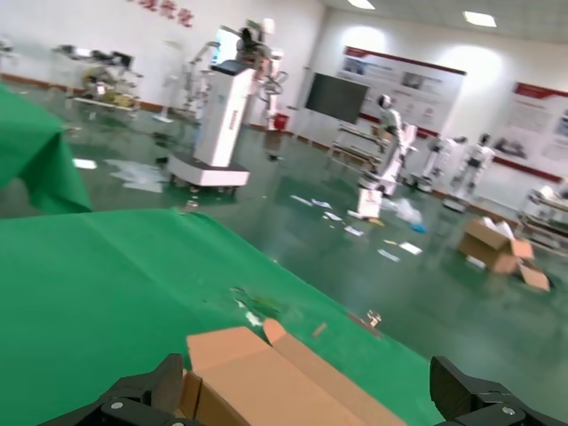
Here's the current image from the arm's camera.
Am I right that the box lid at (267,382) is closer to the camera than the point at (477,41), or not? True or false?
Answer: True
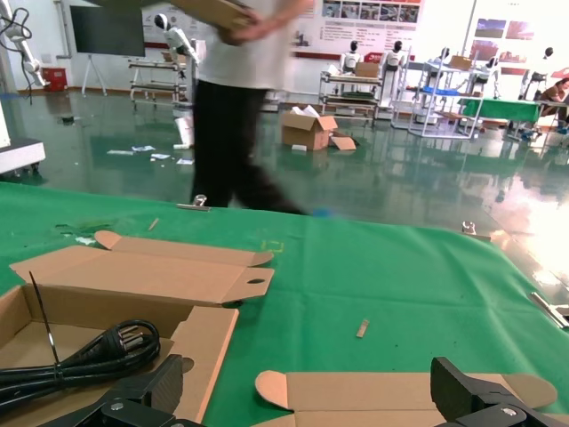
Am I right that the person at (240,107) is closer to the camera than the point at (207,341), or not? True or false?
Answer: False
